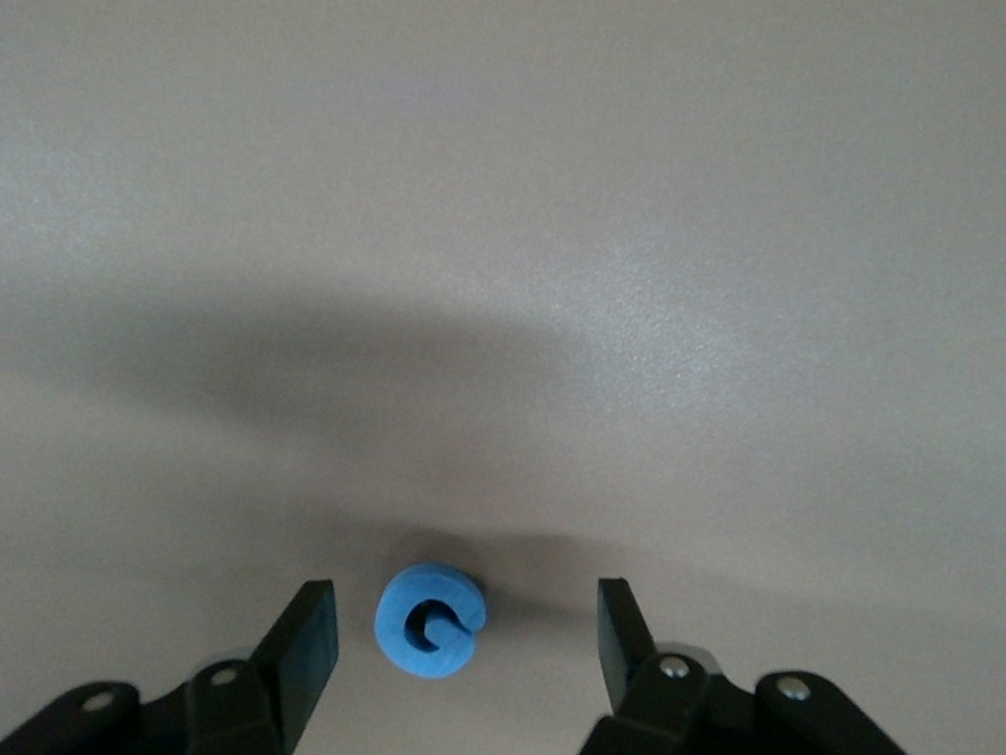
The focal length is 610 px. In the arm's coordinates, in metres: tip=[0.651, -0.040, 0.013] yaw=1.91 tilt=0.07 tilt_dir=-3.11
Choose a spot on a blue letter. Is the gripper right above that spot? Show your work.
Blue letter: at (428, 622)
Spot straight below the gripper: (467, 584)
Offset right in the picture ≈ -0.011 m
Offset up in the picture ≈ -0.011 m
Picture right, in the arm's axes = (cos(yaw), sin(yaw)) = (cos(1.91), sin(1.91)) = (-0.333, 0.943)
Picture up, in the arm's axes = (-sin(yaw), cos(yaw)) = (-0.943, -0.333)
Move = offset right · picture right + offset up · picture up = -0.011 · (-0.333, 0.943) + (-0.011) · (-0.943, -0.333) = (0.014, -0.007) m
Goal = tip + move = (0.651, -0.040) + (0.014, -0.007) = (0.665, -0.047) m
Length of the move = √(0.014² + (-0.007)²) = 0.016 m
Lined up (within 0.02 m)? 0.016 < 0.02, so yes
